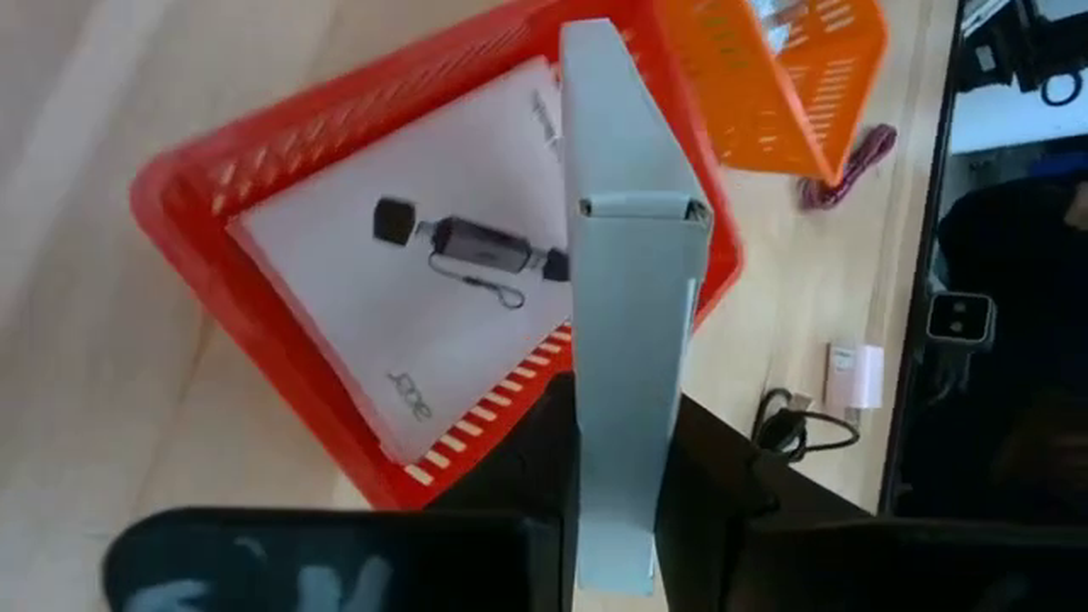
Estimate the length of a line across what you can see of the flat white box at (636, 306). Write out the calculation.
True size ≈ 1.5 cm
Endpoints: (574, 308), (694, 305)
Size in the image = √((694 - 574)² + (308 - 305)²) = 120 px
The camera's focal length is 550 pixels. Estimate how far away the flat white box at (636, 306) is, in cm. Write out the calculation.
Depth = focal length × true size / size in the image = 550 × 1.5 / 120 = 6.9 cm
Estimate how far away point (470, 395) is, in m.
0.149
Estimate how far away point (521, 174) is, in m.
0.159
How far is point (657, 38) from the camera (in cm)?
17.0
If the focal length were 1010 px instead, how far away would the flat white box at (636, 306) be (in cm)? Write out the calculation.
Depth = focal length × true size / size in the image = 1010 × 1.5 / 120 = 12.6 cm
